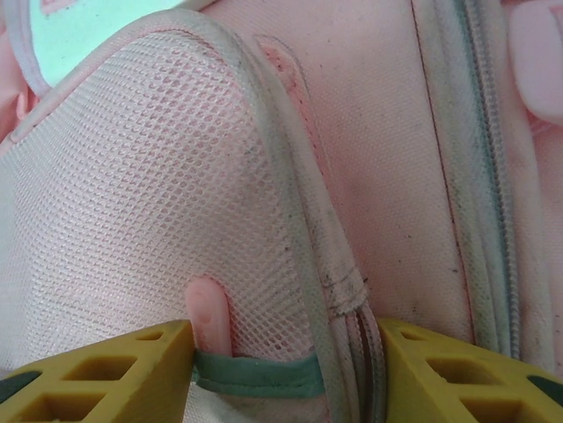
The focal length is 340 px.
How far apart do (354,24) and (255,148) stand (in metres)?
0.047

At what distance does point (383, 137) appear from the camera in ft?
0.299

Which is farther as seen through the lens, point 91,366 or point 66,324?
point 66,324

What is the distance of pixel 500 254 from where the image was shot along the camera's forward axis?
0.083 m

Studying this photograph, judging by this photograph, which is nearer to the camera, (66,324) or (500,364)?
(500,364)

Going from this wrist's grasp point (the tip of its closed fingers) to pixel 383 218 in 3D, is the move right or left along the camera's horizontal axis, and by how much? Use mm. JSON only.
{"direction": "right", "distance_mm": 26}

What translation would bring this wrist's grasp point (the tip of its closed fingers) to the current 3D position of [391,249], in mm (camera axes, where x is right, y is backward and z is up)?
(29, 0, 25)

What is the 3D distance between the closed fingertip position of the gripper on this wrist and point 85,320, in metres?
0.061

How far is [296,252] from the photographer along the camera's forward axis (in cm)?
7.6

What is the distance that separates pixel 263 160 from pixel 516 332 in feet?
0.249

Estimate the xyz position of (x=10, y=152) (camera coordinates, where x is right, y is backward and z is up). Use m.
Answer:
(-0.085, -0.106, 0.018)

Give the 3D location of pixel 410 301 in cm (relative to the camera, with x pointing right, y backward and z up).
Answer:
(3.5, -9.4, -2.5)

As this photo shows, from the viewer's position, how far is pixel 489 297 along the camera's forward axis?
0.083 meters

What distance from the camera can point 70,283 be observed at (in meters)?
0.100

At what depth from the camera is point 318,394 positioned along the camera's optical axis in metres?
0.079

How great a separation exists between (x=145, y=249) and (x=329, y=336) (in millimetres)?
50

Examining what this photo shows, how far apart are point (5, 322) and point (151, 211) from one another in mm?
82

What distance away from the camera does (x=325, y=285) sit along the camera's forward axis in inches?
3.05

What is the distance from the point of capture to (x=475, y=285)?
3.28 inches

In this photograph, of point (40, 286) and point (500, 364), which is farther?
point (40, 286)

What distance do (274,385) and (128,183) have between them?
0.197ft

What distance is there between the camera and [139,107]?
8.1cm

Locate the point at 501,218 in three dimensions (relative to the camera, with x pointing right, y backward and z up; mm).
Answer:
(53, -83, -2)

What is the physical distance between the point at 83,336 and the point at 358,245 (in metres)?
0.087
